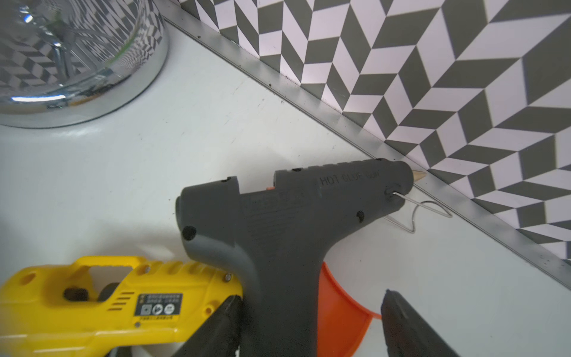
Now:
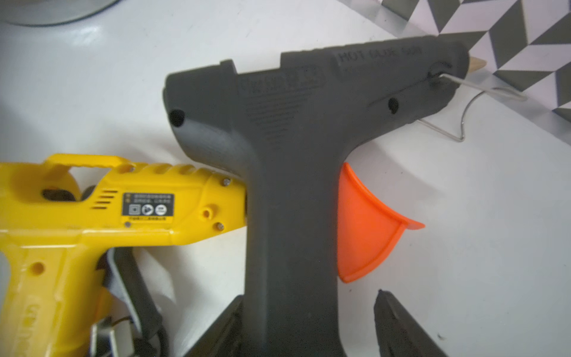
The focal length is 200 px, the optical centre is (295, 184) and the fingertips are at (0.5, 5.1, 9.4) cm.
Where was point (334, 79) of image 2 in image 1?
[317, 199]
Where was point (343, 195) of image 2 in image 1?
[321, 293]
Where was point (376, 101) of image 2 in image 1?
[348, 214]
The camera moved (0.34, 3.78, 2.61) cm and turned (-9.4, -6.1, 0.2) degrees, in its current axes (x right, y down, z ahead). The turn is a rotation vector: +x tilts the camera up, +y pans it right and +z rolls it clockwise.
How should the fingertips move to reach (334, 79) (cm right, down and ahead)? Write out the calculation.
In image 1: (317, 199)
Lens distortion: small, but non-square pixels can throw off triangulation
Estimated depth ~ 9.2 cm
Right of the camera ~ 1.8 cm
Down from the camera ~ -4.5 cm
Offset = (right, down, depth) - fingertips = (1.8, -4.5, 9.2) - (0.5, 5.1, 9.4) = (1.3, -9.6, -0.2) cm
Would closing now pinch that exact spot? no
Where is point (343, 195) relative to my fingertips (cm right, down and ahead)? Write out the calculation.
In image 1: (321, 293)
Lens distortion: small, but non-square pixels can throw off triangulation
Estimated depth ~ 10.5 cm
Right of the camera = (x - centre x) * depth / focal length = (343 - 295) * 10.5 / 200 = 2.5 cm
Down from the camera = (y - centre y) * depth / focal length = (195 - 184) * 10.5 / 200 = 0.6 cm
Offset = (right, down, depth) - fingertips = (2.5, 0.6, 10.5) - (0.5, 5.1, 9.4) = (2.0, -4.5, 1.1) cm
Would closing now pinch that exact spot? no
